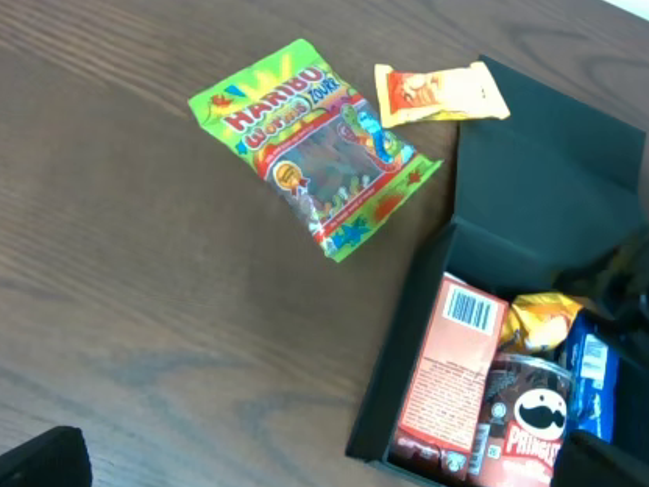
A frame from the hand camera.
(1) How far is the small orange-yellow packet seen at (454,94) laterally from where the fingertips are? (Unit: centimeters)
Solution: Right 12.7 centimeters
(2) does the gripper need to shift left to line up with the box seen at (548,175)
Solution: No
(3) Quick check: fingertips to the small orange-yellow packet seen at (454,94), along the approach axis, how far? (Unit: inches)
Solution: 16.9 inches
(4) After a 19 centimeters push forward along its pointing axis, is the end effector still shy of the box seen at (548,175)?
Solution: Yes
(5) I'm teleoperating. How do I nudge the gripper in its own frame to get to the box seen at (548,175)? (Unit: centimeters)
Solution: Right 21.1 centimeters, then down 4.8 centimeters, then forward 38.6 centimeters
